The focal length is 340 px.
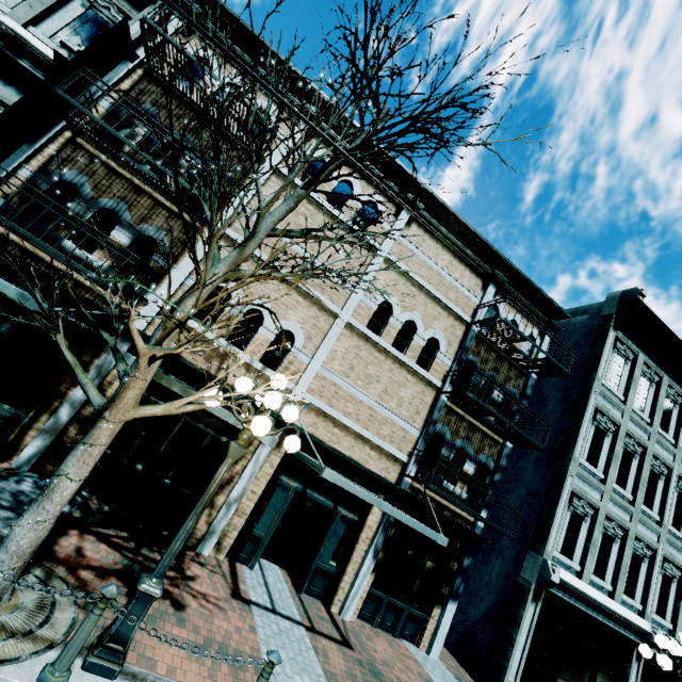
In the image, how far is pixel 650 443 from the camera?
488 inches

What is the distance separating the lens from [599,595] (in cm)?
1030

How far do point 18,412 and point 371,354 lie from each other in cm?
794

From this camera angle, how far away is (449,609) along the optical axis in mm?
9617

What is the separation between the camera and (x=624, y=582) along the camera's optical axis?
36.8 ft

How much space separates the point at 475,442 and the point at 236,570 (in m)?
7.66

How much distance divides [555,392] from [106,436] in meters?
14.1

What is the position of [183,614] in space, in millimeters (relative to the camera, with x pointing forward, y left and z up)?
(5309, 2447, -4255)

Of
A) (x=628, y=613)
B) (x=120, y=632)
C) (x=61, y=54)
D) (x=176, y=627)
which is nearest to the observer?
(x=120, y=632)

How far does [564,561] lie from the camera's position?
10.3 m

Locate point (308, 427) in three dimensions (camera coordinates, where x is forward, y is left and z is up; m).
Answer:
(9.00, 0.86, -2.29)

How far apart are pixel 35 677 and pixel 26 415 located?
553cm

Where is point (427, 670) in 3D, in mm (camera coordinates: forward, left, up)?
(8320, -2119, -8047)

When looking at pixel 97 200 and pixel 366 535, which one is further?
pixel 366 535

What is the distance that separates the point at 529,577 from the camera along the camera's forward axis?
9906mm

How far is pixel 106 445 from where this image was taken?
165 inches

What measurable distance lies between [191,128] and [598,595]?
58.0 feet

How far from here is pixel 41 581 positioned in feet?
14.1

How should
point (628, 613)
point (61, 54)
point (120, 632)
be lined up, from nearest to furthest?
1. point (120, 632)
2. point (61, 54)
3. point (628, 613)

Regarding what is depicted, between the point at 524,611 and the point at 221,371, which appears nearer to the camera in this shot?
the point at 221,371

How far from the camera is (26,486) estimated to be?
618 centimetres

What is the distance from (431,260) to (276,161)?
18.3ft

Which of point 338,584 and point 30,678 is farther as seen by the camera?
point 338,584
